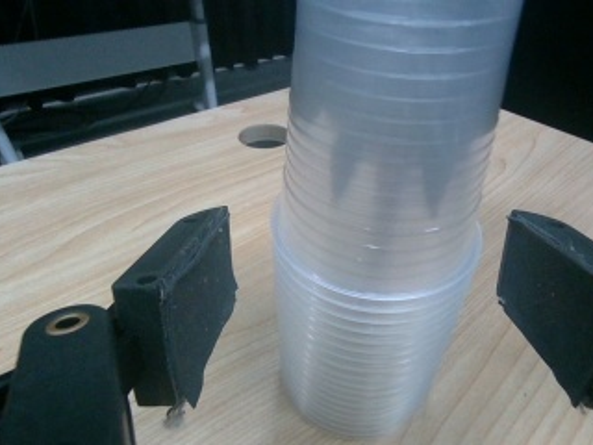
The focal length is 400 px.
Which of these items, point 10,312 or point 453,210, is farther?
point 10,312

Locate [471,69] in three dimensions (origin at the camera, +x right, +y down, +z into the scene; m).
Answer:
(0.038, -0.033, 0.084)

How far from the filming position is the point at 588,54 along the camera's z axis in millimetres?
760

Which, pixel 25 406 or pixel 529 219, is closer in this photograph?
pixel 25 406

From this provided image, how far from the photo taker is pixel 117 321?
71 mm

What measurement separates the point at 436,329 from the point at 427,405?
0.070 metres

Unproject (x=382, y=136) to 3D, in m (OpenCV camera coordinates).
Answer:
(0.020, -0.020, 0.093)

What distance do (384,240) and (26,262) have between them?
240 millimetres

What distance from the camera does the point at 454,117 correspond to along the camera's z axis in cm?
9.0

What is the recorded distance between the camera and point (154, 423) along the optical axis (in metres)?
0.177

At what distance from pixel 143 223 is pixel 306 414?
0.175 m

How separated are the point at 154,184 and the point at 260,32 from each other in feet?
7.204

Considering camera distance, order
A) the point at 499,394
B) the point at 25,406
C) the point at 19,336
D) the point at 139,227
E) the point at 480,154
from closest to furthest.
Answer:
the point at 25,406 → the point at 480,154 → the point at 499,394 → the point at 19,336 → the point at 139,227

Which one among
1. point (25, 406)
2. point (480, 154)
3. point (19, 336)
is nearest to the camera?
point (25, 406)

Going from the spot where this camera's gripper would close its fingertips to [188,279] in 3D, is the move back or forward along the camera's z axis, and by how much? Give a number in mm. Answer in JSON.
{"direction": "back", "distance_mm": 34}

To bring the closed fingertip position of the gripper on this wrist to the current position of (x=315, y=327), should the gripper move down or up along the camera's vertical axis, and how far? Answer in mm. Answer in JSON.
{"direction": "down", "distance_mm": 26}

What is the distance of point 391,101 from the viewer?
8.8 centimetres

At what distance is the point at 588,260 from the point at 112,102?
212.2 cm

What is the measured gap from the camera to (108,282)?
242 millimetres

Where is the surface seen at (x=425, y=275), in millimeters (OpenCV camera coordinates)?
(37, 15, 114)

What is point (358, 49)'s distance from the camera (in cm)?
8.6

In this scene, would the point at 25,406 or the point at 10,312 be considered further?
the point at 10,312

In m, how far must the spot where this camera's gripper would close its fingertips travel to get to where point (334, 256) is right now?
0.009

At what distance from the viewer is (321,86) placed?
9.4 centimetres

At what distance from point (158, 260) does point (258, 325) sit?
146 mm

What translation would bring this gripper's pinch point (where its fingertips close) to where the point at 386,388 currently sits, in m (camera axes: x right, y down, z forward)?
(0.014, 0.053, 0.031)

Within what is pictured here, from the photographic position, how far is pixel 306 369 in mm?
151
